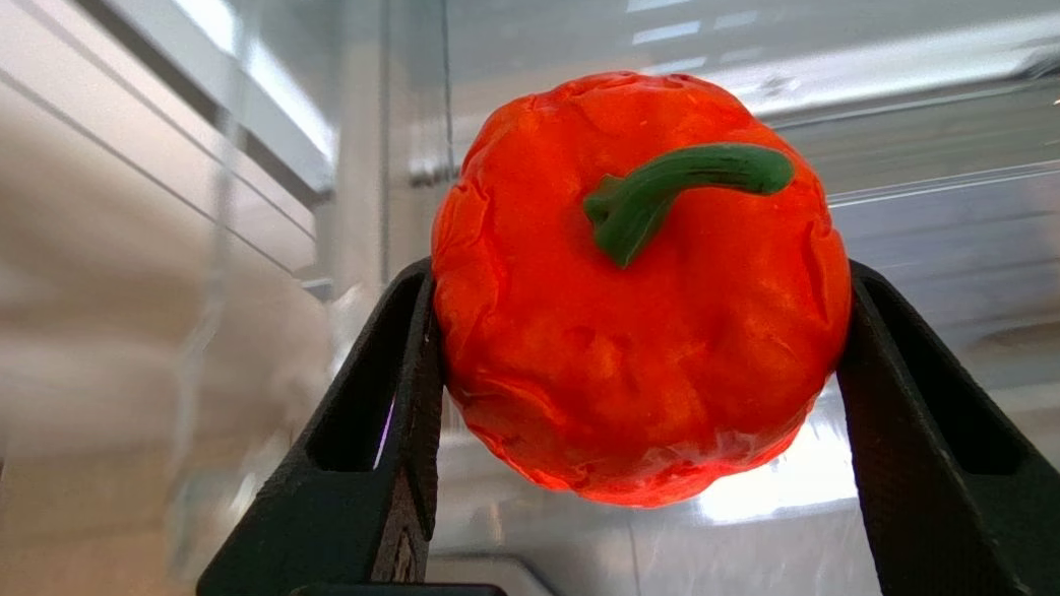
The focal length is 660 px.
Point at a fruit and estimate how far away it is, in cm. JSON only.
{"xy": [634, 335], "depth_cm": 9.3}
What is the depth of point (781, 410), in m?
0.091
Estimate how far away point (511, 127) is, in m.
0.104
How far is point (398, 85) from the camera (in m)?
0.378
